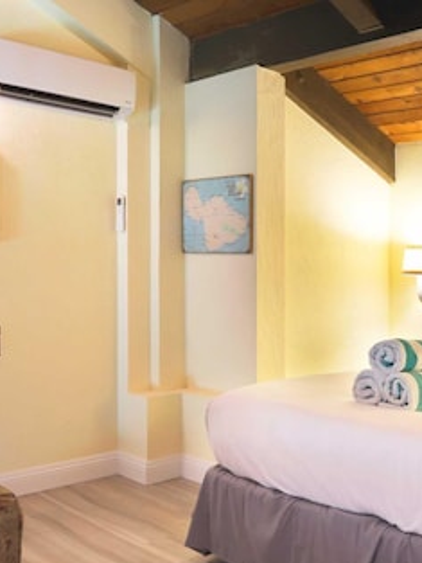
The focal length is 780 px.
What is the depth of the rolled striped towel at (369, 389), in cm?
293.0
